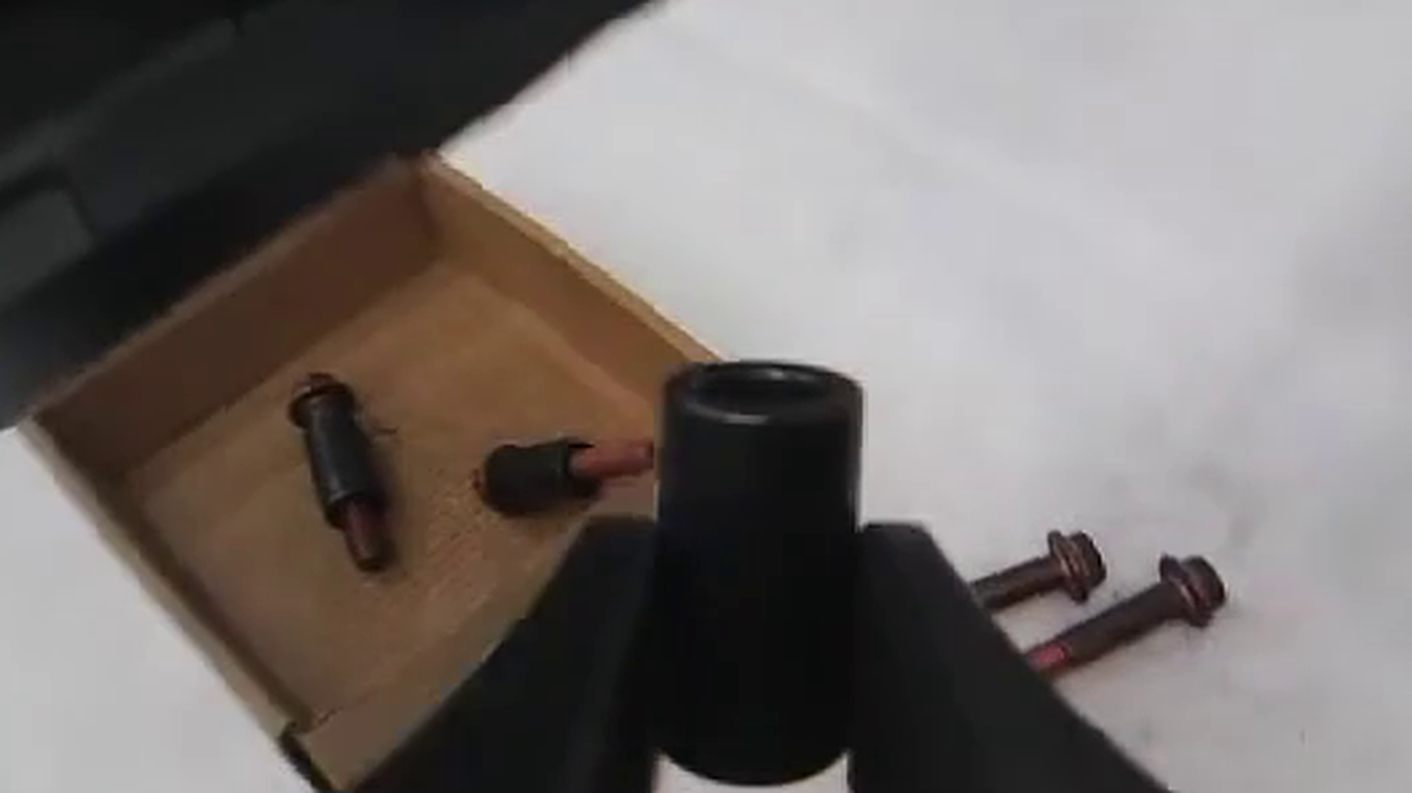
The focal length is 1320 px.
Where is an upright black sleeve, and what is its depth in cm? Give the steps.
Position in the image: (759, 464)
Opposite edges: (740, 784), (766, 362)
Size in pixels = √((766 − 740)² + (784 − 362)²) = 423 px
Real size ≈ 3.6 cm
Depth = focal length × real size / size in pixels = 1320 × 3.6 / 423 = 11.2 cm
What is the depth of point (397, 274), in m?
0.48
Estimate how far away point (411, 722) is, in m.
0.35
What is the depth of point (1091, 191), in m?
0.48
